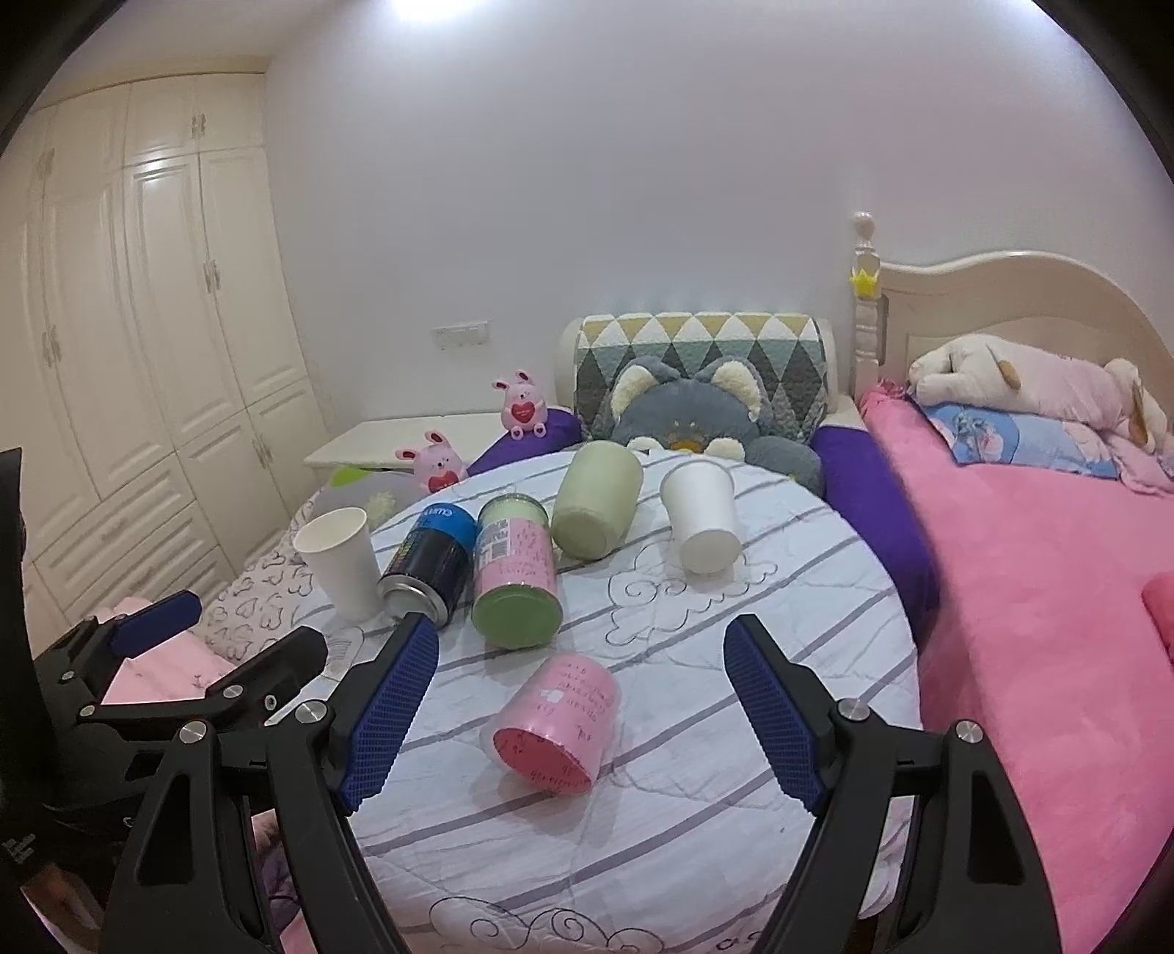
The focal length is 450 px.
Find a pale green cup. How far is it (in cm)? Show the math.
Position in the image: (593, 514)
Opposite edges: (560, 489), (634, 513)
Size in pixels = √((634 - 560)² + (513 - 489)²) = 78 px
Physical size ≈ 7.2 cm
Distance from the camera = focal length × physical size / size in pixels = 450 × 7.2 / 78 = 41.5 cm
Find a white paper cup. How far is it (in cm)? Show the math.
Position in the image: (698, 488)
Opposite edges: (672, 525), (734, 506)
Size in pixels = √((734 - 672)² + (525 - 506)²) = 65 px
Physical size ≈ 5.6 cm
Distance from the camera = focal length × physical size / size in pixels = 450 × 5.6 / 65 = 38.8 cm
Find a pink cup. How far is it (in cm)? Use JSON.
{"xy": [552, 733], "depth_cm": 20.5}
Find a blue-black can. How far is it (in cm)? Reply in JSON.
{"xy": [425, 577], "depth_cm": 34.0}
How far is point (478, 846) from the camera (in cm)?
19.5
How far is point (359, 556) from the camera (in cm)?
35.3
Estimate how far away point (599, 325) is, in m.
1.218
